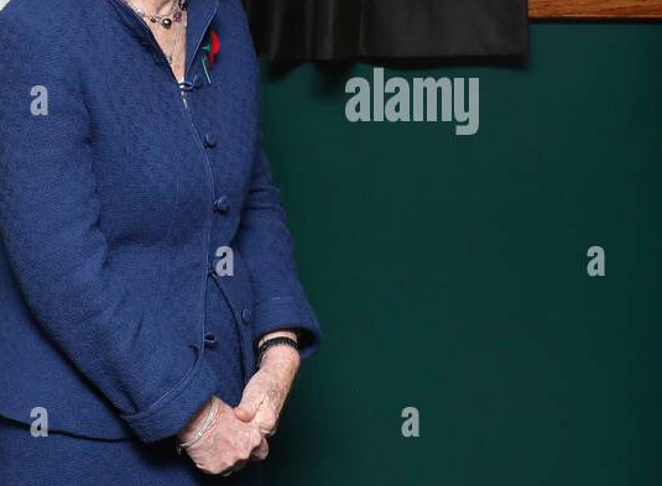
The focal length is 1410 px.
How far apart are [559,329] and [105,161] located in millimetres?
1204

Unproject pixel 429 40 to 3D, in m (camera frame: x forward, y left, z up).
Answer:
(2.64, -0.19, 0.38)

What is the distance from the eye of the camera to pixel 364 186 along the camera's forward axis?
2.75 meters

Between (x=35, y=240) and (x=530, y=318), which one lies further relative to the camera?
(x=530, y=318)

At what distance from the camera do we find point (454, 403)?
9.09 feet

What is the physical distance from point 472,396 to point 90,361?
44.0 inches

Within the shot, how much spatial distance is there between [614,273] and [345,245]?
53cm

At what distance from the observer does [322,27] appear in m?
2.63

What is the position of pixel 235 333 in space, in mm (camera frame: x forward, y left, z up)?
(1986, 132, -125)

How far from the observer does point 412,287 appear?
2761 mm

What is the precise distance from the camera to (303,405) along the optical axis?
2.77 metres

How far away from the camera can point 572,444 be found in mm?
2765

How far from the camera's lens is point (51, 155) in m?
1.79

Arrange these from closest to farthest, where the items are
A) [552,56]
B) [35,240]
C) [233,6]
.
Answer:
1. [35,240]
2. [233,6]
3. [552,56]

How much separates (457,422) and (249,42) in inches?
39.1

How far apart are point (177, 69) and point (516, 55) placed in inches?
35.8

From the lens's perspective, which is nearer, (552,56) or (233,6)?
(233,6)

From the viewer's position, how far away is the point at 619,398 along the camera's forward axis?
2.75 metres

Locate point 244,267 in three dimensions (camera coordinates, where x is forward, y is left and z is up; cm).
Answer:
(204, 12, -3)

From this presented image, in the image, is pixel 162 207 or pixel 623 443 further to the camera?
pixel 623 443

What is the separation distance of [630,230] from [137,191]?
1.21 meters

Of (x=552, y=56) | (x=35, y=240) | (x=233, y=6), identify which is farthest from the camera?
(x=552, y=56)

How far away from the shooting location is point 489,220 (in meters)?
2.74
